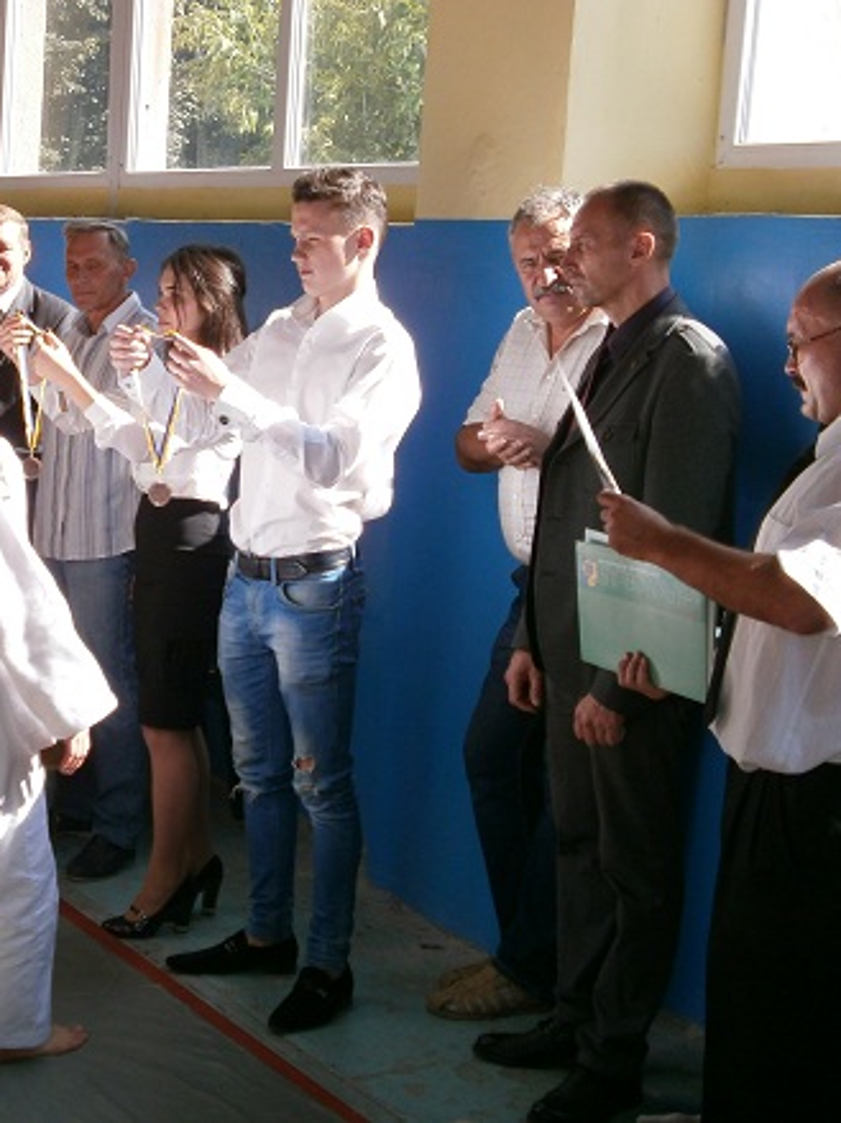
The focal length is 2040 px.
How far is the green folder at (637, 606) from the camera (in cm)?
333.0
